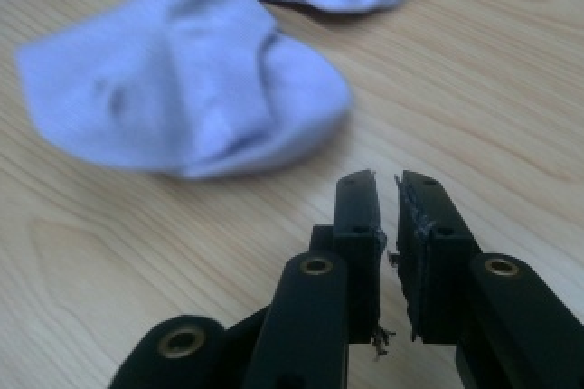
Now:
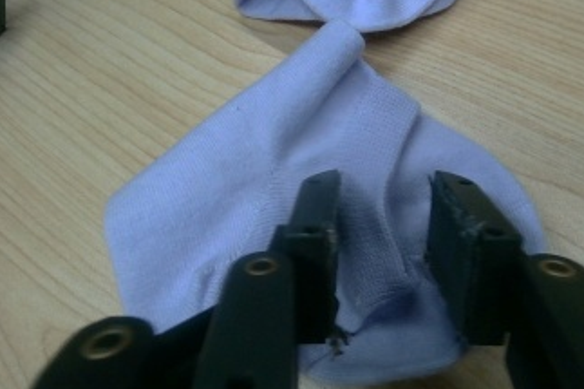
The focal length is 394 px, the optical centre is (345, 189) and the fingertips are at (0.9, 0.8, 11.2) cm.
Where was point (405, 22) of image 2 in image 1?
[363, 9]
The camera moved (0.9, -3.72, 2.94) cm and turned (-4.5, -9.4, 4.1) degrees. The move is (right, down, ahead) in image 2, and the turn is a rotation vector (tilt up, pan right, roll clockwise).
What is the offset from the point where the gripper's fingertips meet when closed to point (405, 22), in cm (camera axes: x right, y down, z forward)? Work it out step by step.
Match in image 1: (363, 9)
Lens distortion: small
Without the rotation = (363, 9) rotated by (4.5, 9.4, -4.1) degrees = (416, -37)
Disparity in y = -37 - 22 = -59 px
Pixels from centre = -37 - 189 = -226 px
Depth = (focal length · move down - pixels from centre · move ahead) / disparity = (394 · (-3.72) - (-226) · 2.94) / (-59) = (-1465.68 - (-664.44)) / (-59) = -801.24 / (-59) = 13.6 cm
Right of the camera = (x - centre x) · depth / focal length = (405 - 345) · 13.6 / 394 = 2.1 cm
Down from the camera = (y - centre y) · depth / focal length = (22 - 189) · 13.6 / 394 = -5.8 cm
From the fingertips = (right, down, depth) - fingertips = (2.1, -5.8, 13.6) - (0.9, 0.8, 11.2) = (1.2, -6.6, 2.4) cm
Between the fingers? no
